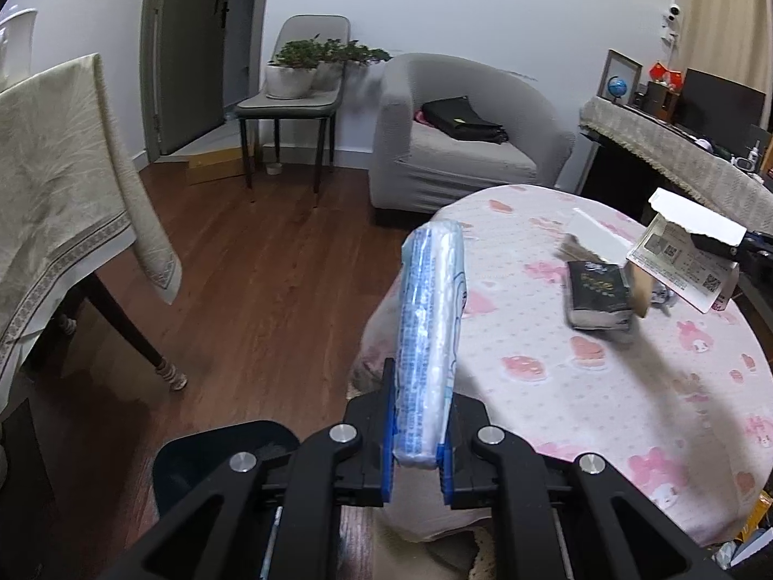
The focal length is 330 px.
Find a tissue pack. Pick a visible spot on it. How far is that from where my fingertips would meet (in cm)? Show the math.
Where the fingertips would meet: pixel (415, 372), depth ≈ 13.1 cm
Tissue pack: pixel (430, 338), depth ≈ 8.9 cm
Ahead = object depth - fingertip depth = 8.9 - 13.1 = -4.2 cm
Right of the fingertips ≈ 0.4 cm
Down from the fingertips ≈ -2.0 cm
Straight-line distance = √(ahead² + right² + down²) = √((-4.2)² + 0.4² + (-2.0)²) = 4.7 cm
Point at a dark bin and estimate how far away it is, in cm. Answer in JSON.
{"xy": [194, 459], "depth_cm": 34.7}
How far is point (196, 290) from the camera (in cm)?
87.3
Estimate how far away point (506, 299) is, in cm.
25.7
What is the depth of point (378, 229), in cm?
127.2
